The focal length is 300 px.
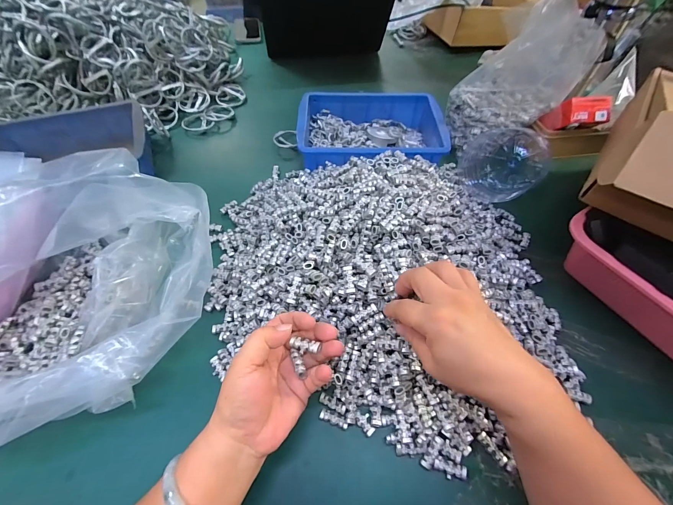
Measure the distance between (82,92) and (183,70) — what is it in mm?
197

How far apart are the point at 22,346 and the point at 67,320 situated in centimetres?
4.8

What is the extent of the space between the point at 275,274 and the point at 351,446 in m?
0.20

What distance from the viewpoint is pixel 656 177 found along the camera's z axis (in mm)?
285

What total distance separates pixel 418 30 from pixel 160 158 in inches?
30.80

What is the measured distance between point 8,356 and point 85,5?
661 mm

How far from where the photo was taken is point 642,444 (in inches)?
11.92

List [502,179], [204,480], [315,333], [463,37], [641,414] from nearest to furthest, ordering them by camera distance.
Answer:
[204,480] → [315,333] → [641,414] → [502,179] → [463,37]

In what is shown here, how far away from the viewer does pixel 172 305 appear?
13.36 inches

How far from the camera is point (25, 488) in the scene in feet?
0.91

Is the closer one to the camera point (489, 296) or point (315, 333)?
point (315, 333)

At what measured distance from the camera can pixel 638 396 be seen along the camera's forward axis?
328 millimetres

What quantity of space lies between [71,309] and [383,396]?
0.35 m

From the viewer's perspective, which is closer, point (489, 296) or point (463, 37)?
point (489, 296)

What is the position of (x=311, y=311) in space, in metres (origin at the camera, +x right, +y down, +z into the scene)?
(-0.027, 0.064, 0.326)

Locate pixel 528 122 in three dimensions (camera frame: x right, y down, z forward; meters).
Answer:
(0.332, -0.224, 0.520)

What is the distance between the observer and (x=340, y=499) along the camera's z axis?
278 mm

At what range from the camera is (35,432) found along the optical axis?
11.64 inches

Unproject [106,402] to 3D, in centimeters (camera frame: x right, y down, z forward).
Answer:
(-21.8, 14.2, 28.5)

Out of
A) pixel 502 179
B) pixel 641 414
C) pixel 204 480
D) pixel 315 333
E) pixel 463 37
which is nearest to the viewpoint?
pixel 204 480

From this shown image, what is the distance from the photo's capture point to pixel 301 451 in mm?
295

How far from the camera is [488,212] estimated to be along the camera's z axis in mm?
469

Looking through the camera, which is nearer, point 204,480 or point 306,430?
point 204,480
